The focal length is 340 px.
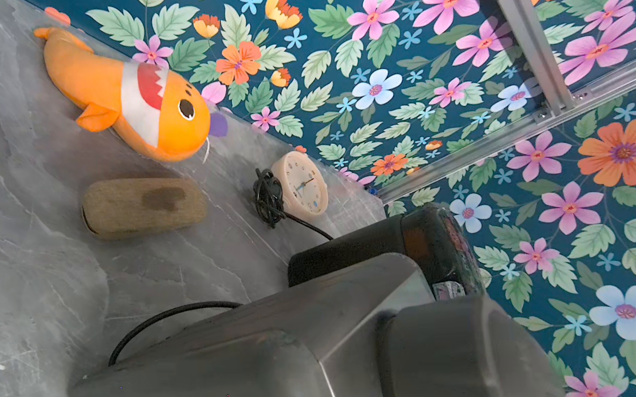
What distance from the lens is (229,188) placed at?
536mm

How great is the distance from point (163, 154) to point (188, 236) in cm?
11.0

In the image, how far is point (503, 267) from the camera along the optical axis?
853 mm

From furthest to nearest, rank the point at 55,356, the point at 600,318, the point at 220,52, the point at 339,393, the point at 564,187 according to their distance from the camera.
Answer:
the point at 564,187, the point at 600,318, the point at 220,52, the point at 55,356, the point at 339,393

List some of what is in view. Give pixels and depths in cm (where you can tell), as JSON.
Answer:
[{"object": "black cable", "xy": [167, 314]}, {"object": "brown sponge", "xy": [144, 208], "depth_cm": 35.5}]

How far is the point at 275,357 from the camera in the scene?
12.7cm

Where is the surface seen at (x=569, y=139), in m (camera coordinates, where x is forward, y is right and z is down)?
(0.847, 0.495, -0.108)

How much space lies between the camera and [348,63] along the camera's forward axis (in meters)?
0.631

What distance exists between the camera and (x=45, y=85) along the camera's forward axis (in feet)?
1.151

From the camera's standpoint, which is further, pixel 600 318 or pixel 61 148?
pixel 600 318

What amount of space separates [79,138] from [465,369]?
0.422m

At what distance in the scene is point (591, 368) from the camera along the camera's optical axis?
731 mm

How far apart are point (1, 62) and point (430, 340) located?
0.471 meters

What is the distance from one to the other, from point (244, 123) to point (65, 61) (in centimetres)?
34.2

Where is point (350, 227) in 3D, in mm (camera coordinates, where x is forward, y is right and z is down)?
(812, 65, 66)

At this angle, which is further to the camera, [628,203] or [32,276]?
[628,203]

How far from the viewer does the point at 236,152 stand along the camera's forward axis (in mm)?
588

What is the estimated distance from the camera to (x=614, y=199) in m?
0.782
